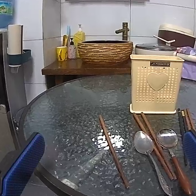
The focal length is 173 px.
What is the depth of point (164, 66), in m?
0.43
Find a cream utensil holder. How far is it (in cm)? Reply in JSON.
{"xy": [156, 87], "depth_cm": 45.5}
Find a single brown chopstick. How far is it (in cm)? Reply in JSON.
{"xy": [114, 152], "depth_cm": 32.1}
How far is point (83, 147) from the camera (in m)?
0.34
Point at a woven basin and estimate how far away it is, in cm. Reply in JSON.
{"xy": [105, 51], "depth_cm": 104.3}
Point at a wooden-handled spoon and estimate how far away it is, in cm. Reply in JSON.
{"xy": [173, 157], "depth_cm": 28.8}
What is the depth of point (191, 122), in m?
0.42
